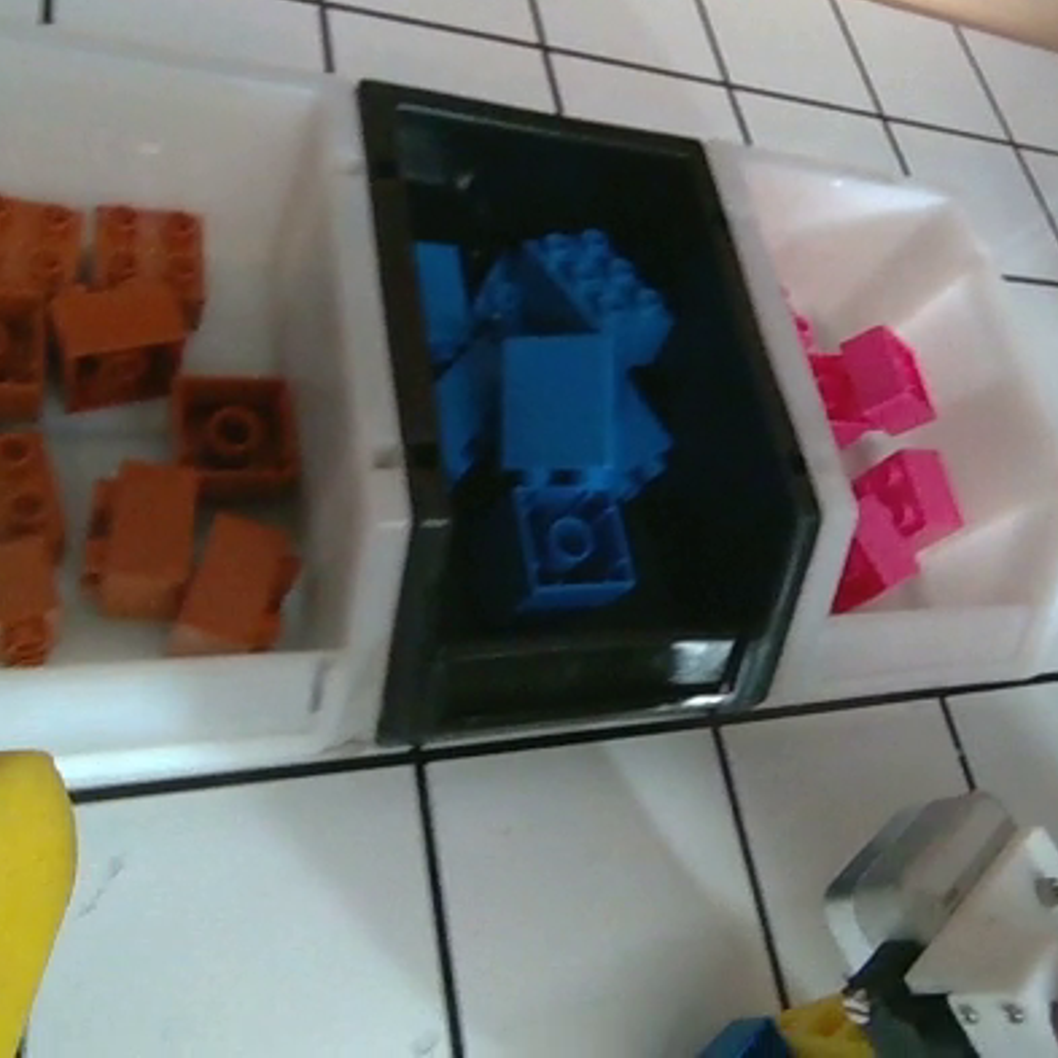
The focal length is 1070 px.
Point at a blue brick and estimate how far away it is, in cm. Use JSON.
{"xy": [561, 378], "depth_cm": 31.9}
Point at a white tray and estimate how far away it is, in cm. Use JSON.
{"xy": [33, 114], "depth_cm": 28.4}
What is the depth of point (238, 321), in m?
0.34
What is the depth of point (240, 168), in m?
0.32
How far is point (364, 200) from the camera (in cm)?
28.7
